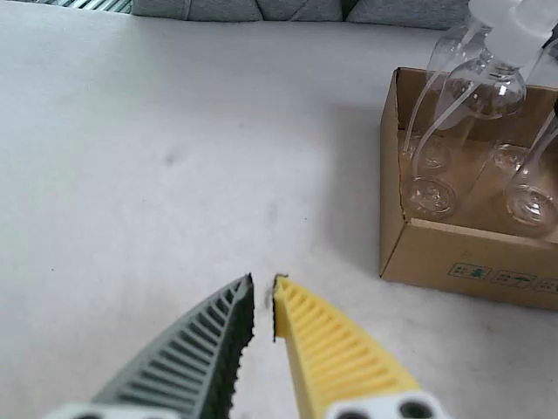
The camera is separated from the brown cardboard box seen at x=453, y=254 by 23.9 centimetres.
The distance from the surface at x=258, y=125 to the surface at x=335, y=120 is 7.7 centimetres.
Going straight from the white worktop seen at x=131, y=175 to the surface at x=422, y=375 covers 26.8 centimetres.
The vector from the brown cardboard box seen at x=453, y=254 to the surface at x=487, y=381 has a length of 7.7 centimetres.
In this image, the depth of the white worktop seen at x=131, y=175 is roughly 33.8 centimetres.
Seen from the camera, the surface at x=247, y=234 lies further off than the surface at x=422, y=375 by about 6.5 centimetres.
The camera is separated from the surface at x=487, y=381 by 23.4 centimetres.
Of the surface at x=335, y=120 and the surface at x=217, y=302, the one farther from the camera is the surface at x=335, y=120.
